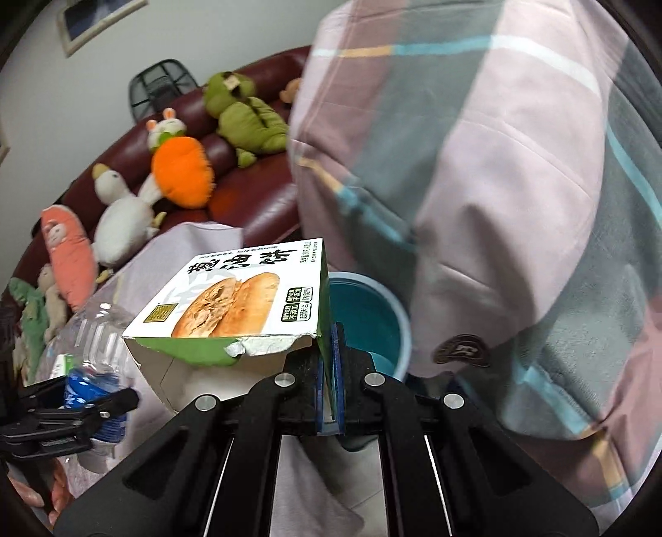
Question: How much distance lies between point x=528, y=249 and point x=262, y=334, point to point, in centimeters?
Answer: about 14.9cm

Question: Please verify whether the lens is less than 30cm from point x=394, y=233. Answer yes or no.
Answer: yes

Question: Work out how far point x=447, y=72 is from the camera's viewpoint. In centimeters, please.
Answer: about 15.8cm

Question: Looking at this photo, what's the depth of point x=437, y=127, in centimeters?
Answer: about 17.1cm

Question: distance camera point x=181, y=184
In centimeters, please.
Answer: about 80.7cm

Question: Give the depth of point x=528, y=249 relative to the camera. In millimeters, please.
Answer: about 116mm

